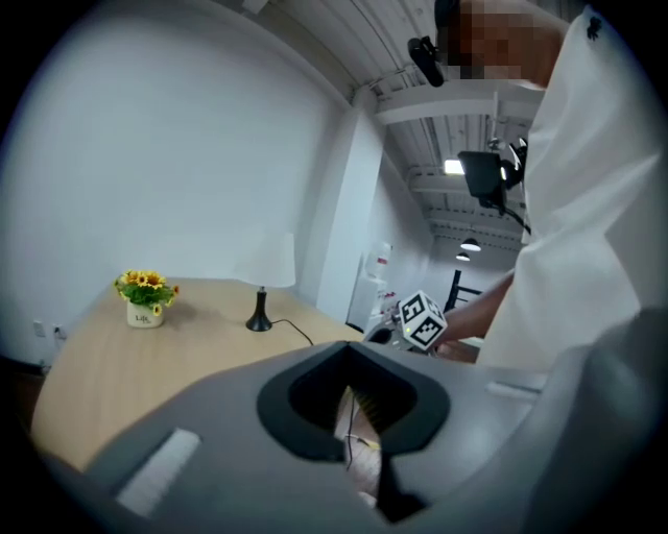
Query: I need to know: is the surface at (350, 148) over 3 ft from the camera?
Result: yes
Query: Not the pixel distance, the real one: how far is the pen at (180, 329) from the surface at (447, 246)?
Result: I don't see a pen.
Query: Is a lamp in the frame?
Result: yes
Query: am i right that the surface at (378, 199) is further from camera than the surface at (355, 310)
Result: yes
